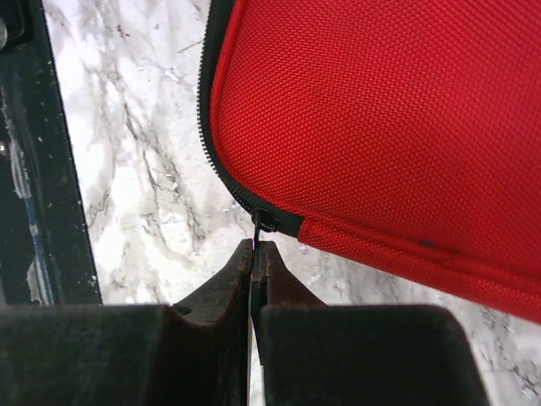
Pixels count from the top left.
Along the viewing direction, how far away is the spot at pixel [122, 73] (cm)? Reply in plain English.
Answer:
The spot at pixel [122, 73] appears at a camera distance of 26.2 cm.
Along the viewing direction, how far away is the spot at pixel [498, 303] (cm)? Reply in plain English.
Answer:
The spot at pixel [498, 303] appears at a camera distance of 11.1 cm.
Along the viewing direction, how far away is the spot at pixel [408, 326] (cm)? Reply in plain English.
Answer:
The spot at pixel [408, 326] appears at a camera distance of 3.3 cm.
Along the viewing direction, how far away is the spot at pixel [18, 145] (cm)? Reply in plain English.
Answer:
The spot at pixel [18, 145] appears at a camera distance of 30.7 cm.
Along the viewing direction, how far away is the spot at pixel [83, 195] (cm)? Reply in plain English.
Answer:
The spot at pixel [83, 195] appears at a camera distance of 29.0 cm.
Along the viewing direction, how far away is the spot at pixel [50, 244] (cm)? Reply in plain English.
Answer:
The spot at pixel [50, 244] appears at a camera distance of 30.9 cm.
